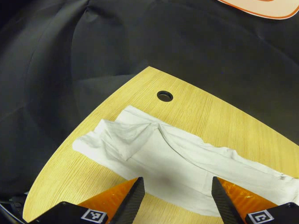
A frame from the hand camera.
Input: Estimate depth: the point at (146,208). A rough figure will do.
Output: Somewhere near 24 centimeters.
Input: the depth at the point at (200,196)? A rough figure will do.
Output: 27 centimeters, roughly.
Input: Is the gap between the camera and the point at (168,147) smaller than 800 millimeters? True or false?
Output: true
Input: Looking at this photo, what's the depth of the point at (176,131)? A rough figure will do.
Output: Roughly 39 centimeters from the viewpoint.
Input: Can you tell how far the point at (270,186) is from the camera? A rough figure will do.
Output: Its depth is about 28 centimeters.
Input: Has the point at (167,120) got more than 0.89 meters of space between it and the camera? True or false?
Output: false
